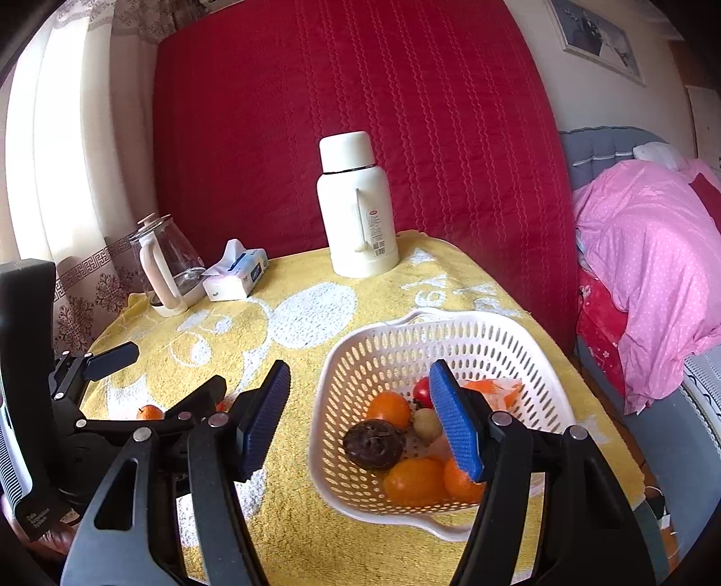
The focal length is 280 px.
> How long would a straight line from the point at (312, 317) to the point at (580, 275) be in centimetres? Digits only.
120.6
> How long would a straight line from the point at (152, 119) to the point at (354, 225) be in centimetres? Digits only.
127.4
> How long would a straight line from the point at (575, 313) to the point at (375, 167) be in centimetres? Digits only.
113.5
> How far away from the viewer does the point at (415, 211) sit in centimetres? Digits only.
92.3
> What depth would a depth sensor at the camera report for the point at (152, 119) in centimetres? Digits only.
83.2
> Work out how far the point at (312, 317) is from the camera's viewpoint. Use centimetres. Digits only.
38.6
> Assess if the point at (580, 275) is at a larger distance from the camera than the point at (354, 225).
Yes
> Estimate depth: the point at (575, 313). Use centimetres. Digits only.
96.1
